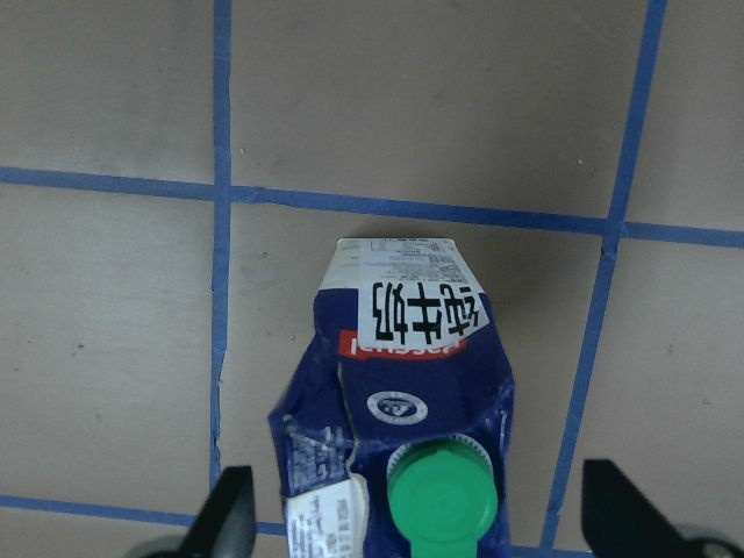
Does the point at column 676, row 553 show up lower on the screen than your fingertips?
Yes.
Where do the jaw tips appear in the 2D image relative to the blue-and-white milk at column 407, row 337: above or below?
Below.
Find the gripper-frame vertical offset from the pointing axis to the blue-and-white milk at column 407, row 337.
3.1 cm up.
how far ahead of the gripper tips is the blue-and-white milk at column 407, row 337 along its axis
4.3 cm.
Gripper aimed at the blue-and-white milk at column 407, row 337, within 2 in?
Yes.
